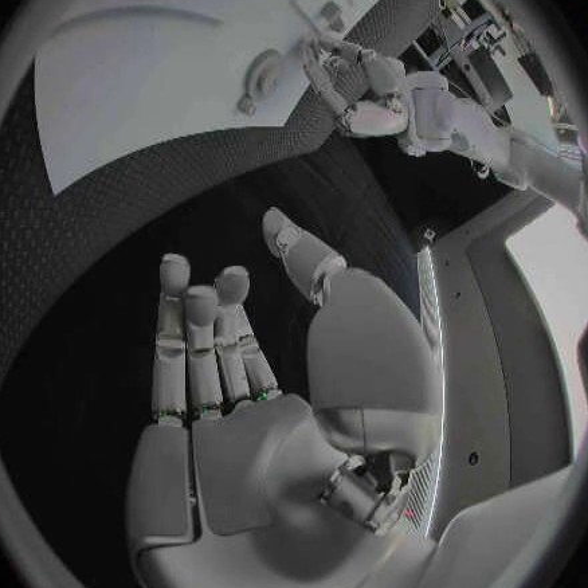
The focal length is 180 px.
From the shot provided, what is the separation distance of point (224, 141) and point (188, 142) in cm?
7.8

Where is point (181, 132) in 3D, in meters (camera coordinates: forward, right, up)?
(0.150, -0.127, 0.150)

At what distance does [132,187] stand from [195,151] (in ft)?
0.324

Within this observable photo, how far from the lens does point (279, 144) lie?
417 mm

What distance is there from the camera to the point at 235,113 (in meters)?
0.198

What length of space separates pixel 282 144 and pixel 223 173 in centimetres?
21.1

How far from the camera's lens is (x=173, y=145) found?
0.162 m

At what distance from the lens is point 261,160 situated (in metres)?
0.408

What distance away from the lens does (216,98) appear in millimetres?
152

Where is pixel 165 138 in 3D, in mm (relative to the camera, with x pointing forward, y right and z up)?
(138, -139, 138)

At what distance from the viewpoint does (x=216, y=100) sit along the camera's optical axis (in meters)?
0.153

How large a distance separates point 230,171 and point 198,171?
0.331ft

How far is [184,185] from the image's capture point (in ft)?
0.779

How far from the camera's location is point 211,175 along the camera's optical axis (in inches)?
11.04

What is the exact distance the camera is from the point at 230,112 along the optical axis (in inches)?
7.39

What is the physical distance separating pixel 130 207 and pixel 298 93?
32.6cm

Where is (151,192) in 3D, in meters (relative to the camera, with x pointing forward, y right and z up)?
(0.182, -0.192, 0.111)
